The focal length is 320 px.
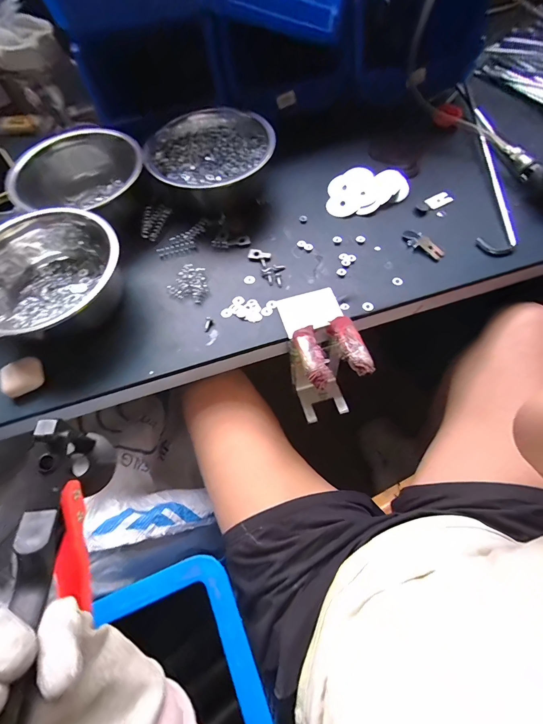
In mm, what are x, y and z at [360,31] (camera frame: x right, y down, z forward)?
(128, -476, 463)

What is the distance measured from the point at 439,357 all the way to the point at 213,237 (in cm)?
57.7

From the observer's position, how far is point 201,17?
1.449 ft

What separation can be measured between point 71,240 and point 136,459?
1.007 ft

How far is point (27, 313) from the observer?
16.67 inches

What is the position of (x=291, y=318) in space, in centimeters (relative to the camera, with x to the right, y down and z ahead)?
(2.6, -5.5, 40.8)

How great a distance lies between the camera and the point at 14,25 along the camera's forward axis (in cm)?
45.3

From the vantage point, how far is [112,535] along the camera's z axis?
0.400 metres

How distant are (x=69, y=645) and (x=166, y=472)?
445mm

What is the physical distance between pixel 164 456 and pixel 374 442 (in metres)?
0.496

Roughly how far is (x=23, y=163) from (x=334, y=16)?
0.483m

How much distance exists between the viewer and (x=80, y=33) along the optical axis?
438mm

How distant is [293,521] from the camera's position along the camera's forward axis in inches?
15.34

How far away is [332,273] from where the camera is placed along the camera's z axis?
0.443 metres

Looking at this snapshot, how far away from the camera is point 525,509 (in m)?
0.383

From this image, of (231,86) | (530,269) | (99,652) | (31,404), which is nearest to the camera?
(99,652)

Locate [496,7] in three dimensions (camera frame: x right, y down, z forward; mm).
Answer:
(451, -709, 644)

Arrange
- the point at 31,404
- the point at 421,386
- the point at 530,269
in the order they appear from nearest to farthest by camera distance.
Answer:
the point at 31,404 < the point at 530,269 < the point at 421,386

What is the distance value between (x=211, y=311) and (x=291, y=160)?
297 mm

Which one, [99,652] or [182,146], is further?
[182,146]

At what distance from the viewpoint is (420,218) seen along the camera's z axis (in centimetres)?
47.7

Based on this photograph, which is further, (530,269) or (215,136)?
(215,136)

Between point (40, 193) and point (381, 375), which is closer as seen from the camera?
point (40, 193)
